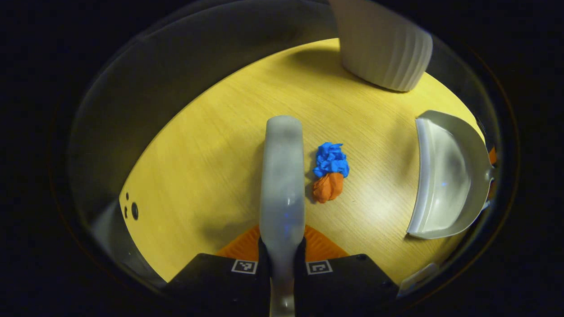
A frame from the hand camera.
Guess how far the table seen at (208, 153) is from the lens. Give it in cm. Number only.

18.8

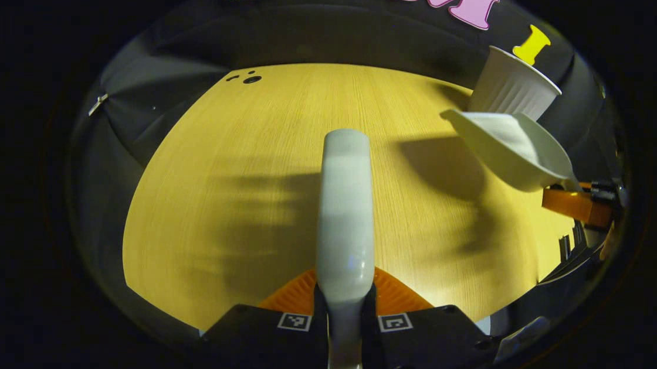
Guess how far the wooden desktop seen at (249, 162) is from the lens. Give it in cm. Number only.

25.5

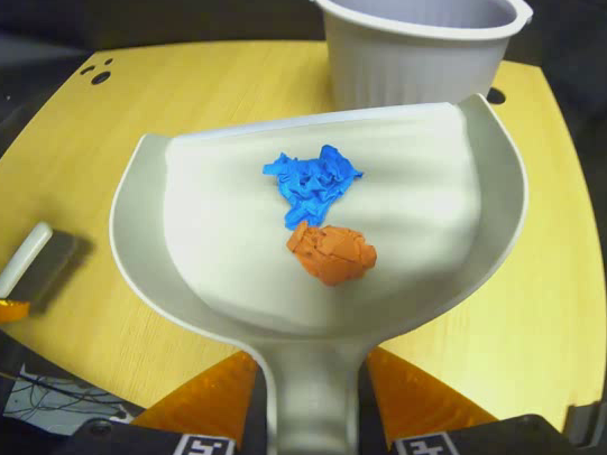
Guess how far the dustpan seen at (219, 250) is from the lens. Give it in cm. Number only.

17.8

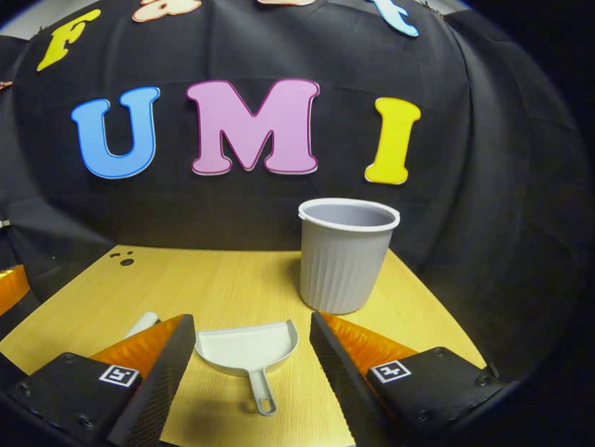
Guess how far pixel (138, 211) is from the lens. Give it in cm. Number only.

56.5

